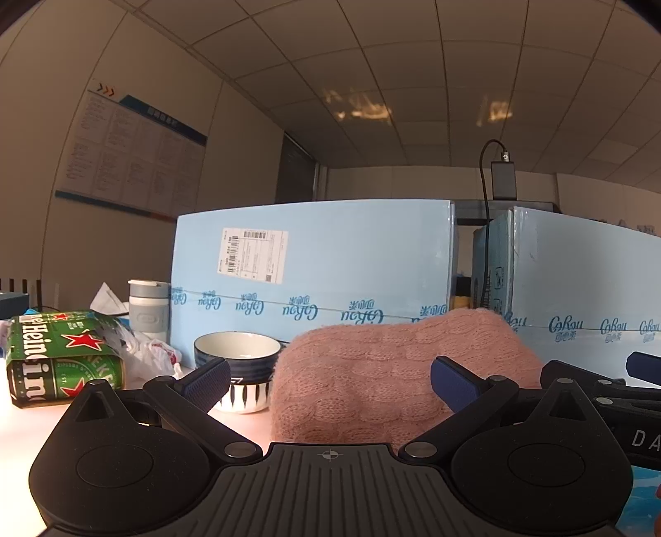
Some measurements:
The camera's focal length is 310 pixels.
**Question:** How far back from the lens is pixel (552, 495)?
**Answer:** 3.7 cm

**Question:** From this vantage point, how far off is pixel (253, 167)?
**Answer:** 297.3 cm

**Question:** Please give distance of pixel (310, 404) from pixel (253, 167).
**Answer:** 317.7 cm

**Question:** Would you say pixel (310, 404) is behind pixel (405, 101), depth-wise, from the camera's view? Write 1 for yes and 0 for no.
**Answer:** 0

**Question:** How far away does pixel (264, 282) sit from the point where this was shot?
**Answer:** 43.5 cm

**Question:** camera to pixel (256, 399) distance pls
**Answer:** 33.4 cm

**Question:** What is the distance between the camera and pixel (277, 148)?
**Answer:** 329.9 cm

